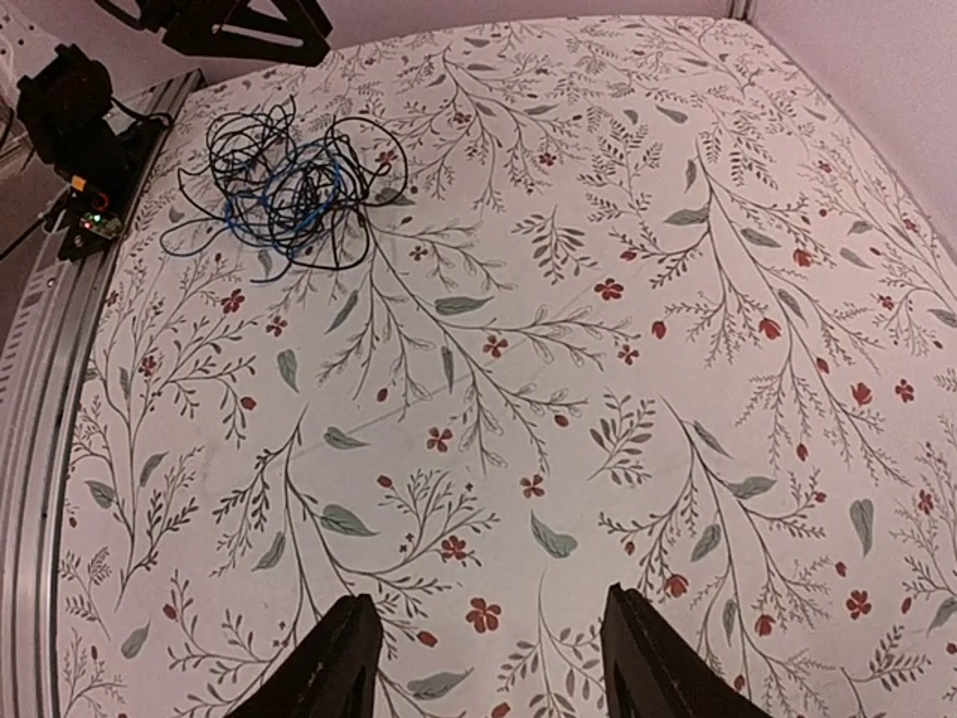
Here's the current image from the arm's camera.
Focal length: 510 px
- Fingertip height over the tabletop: 5.6 inches
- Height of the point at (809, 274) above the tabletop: 0.0 inches
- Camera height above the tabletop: 9.8 inches
